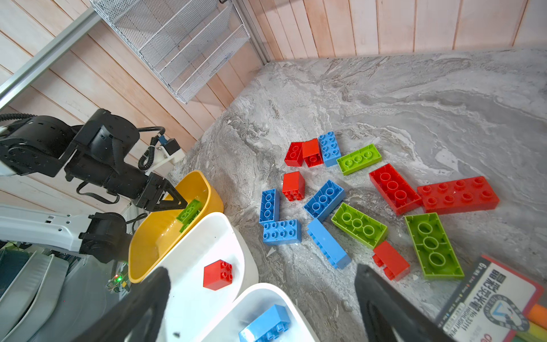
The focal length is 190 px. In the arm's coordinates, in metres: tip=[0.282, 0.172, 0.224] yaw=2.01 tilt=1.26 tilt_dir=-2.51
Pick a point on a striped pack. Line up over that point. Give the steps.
Striped pack: at (488, 305)
Going straight down, the gripper lands at: (349, 320)
Error right in the image ≈ 0.127 m
Error up in the image ≈ 0.004 m
Image right, in the arm's axes = (cos(yaw), sin(yaw)) = (cos(2.01), sin(2.01)) = (-0.425, 0.905)
Image up, in the arm's axes = (-sin(yaw), cos(yaw)) = (-0.905, -0.425)
Move = error right × image right + error up × image up = 0.127 × (-0.425, 0.905) + 0.004 × (-0.905, -0.425) = (-0.058, 0.113) m
New position = tip + move = (0.282, 0.172) + (-0.058, 0.113) = (0.224, 0.285) m
Length of the move = √((-0.058)² + 0.113²) = 0.127 m
Lined up to begin with (within 0.02 m)? 0.127 ≥ 0.02, so no
